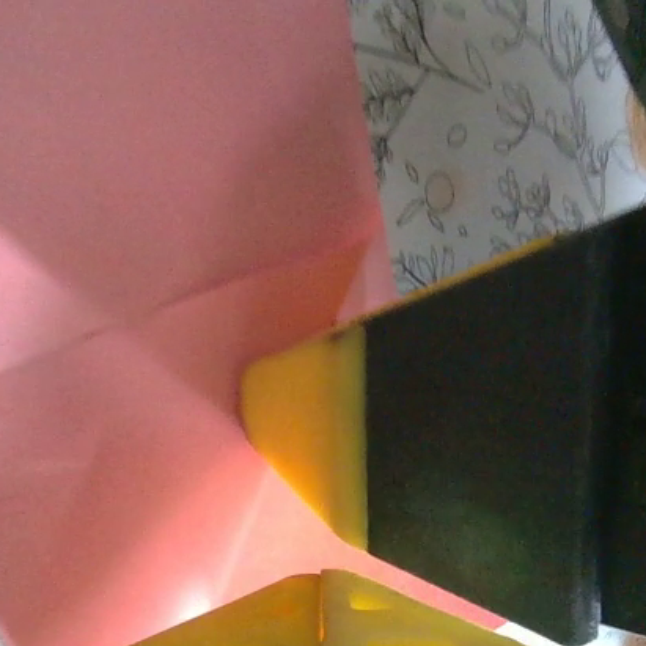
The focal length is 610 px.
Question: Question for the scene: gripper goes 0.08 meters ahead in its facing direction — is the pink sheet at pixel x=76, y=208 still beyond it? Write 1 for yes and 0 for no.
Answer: 0

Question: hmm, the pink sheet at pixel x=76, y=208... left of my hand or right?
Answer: Left.

